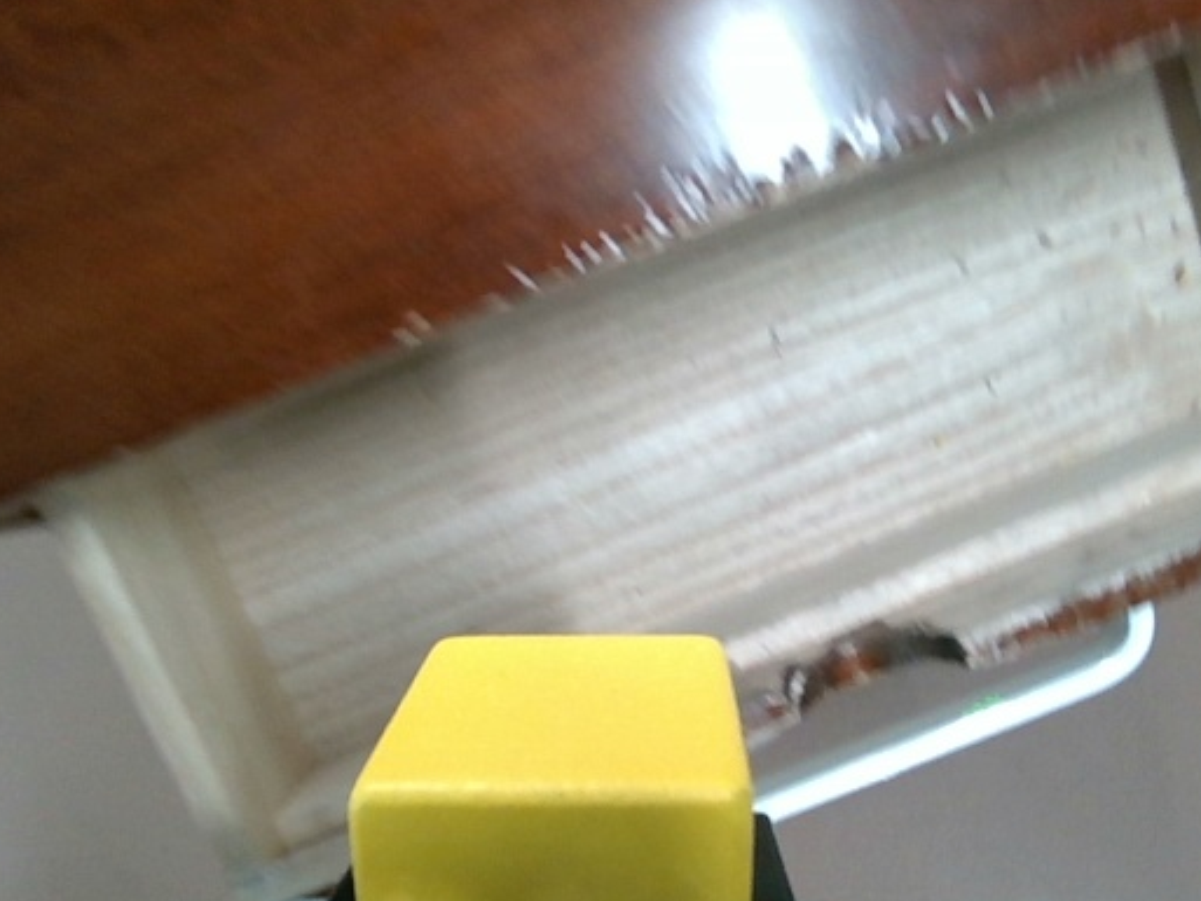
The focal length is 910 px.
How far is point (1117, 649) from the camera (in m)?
0.243
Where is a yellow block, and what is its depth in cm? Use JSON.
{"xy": [551, 799], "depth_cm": 11.3}
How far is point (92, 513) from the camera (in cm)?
20.7
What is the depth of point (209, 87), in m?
0.161
